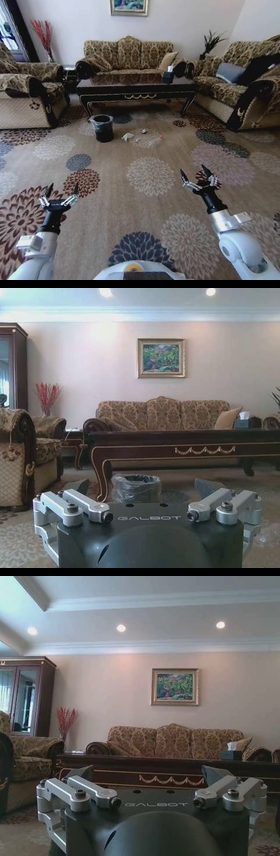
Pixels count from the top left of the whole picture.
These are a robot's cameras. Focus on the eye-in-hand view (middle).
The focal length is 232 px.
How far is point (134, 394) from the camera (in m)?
3.77
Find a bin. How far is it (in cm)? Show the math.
Pixel: (136, 487)
Endpoints: (113, 489), (161, 489)
Apparent span = 161 - 113 = 48 px
Real span ≈ 24.5 cm
Depth = focal length · real span / apparent span = 232 · 24.5 / 48 = 118.4 cm
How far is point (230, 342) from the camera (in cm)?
382.0
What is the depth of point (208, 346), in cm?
380.7
